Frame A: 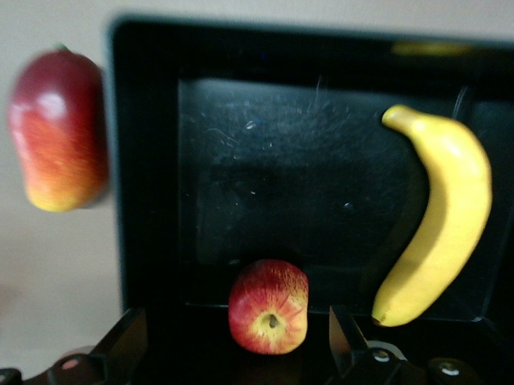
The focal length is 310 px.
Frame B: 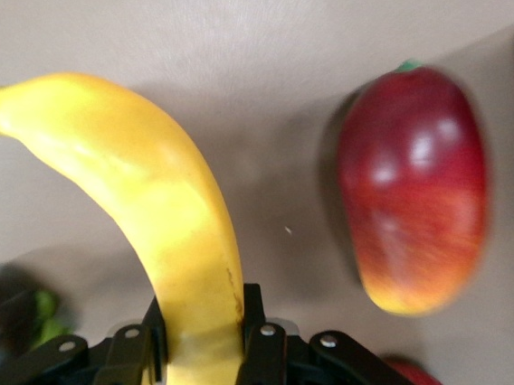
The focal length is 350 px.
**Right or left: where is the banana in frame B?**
left

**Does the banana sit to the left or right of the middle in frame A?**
right

